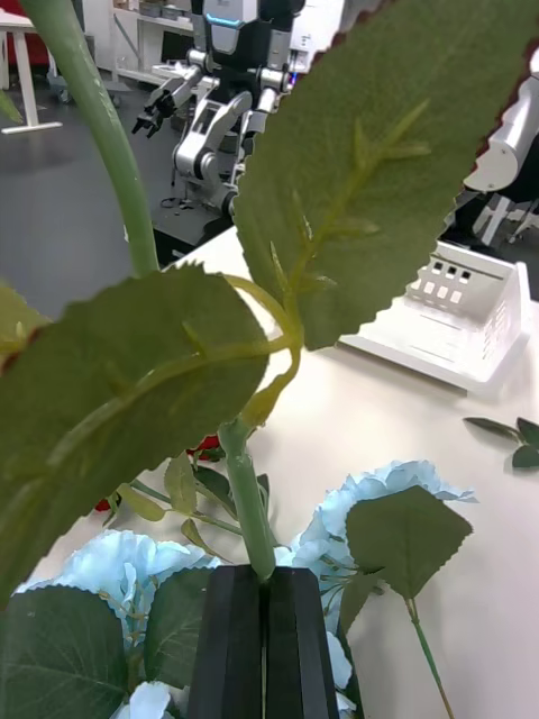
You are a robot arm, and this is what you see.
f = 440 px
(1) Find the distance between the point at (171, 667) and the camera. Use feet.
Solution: About 0.9 ft.
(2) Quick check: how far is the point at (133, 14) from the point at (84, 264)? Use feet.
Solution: About 10.0 ft.
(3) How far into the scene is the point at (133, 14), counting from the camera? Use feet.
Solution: About 12.7 ft.
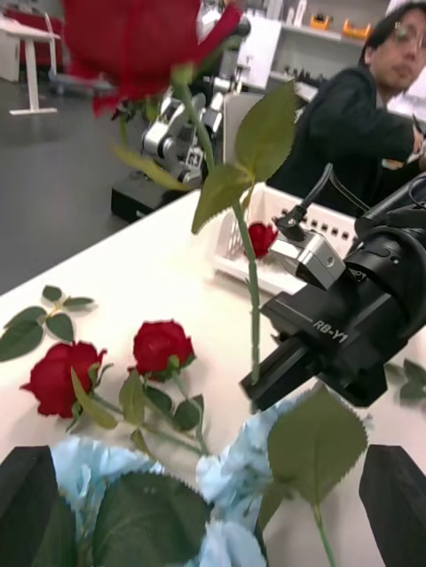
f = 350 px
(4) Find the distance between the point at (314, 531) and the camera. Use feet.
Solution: About 1.1 ft.
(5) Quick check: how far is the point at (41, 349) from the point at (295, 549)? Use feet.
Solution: About 1.2 ft.
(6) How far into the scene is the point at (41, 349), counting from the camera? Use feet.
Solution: About 1.5 ft.
